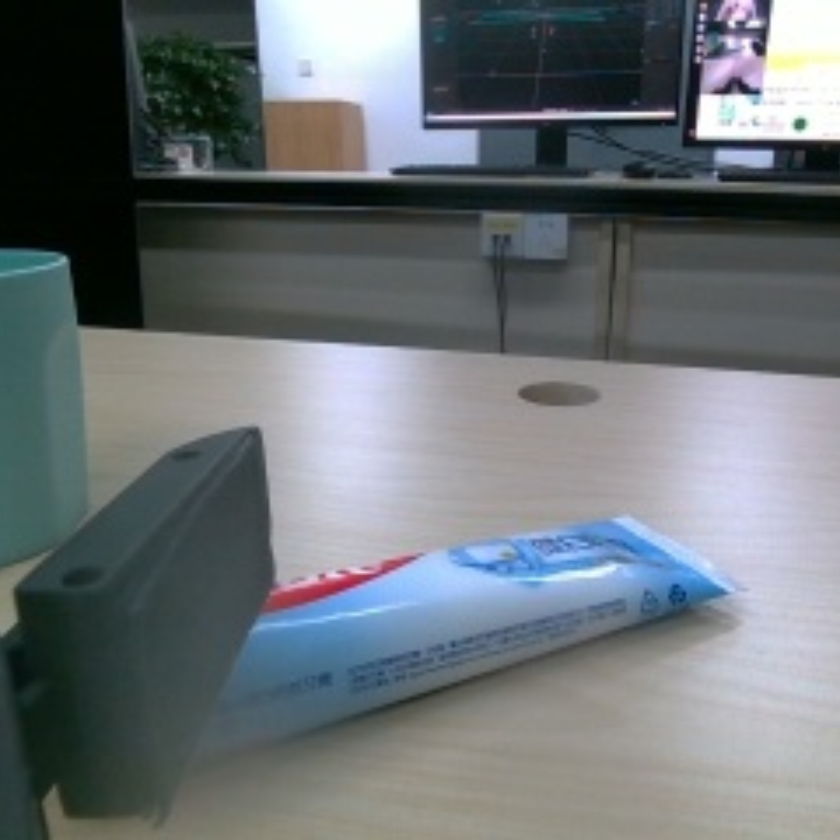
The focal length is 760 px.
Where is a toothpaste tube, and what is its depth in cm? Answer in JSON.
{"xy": [379, 631], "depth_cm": 19.0}
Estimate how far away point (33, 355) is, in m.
0.249
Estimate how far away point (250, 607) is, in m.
0.096
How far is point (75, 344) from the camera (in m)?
0.274
